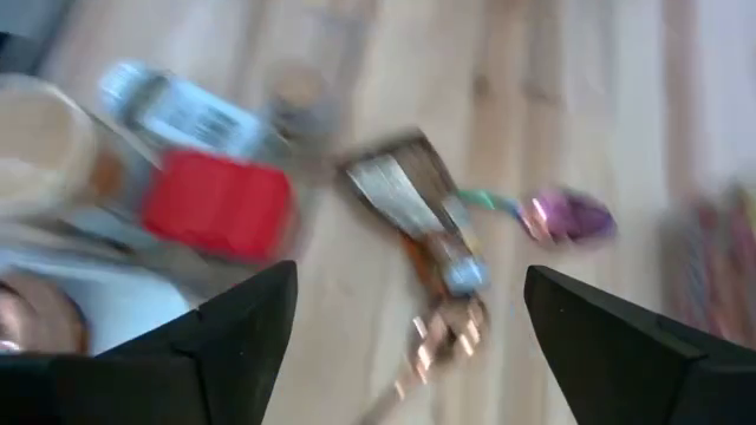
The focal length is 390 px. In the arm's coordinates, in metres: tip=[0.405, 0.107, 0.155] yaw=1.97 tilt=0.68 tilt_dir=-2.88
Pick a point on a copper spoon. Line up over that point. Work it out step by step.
Copper spoon: at (450, 332)
Spot straight below the gripper: (367, 314)
Gap right in the image: about 0.058 m
Gap up in the image: about -0.012 m
Image right, in the arm's axes = (cos(yaw), sin(yaw)) = (cos(1.97), sin(1.97)) = (-0.389, 0.921)
Image up, in the arm's axes = (-sin(yaw), cos(yaw)) = (-0.921, -0.389)
Move = gap right * image right + gap up * image up = 0.058 * (-0.389, 0.921) + (-0.012) * (-0.921, -0.389) = (-0.012, 0.058) m
New position = tip + move = (0.405, 0.107) + (-0.012, 0.058) = (0.393, 0.165) m
Length of the move = sqrt((-0.012)^2 + 0.058^2) = 0.059 m
Already lined up (within 0.02 m)? 0.059 >= 0.02, so no
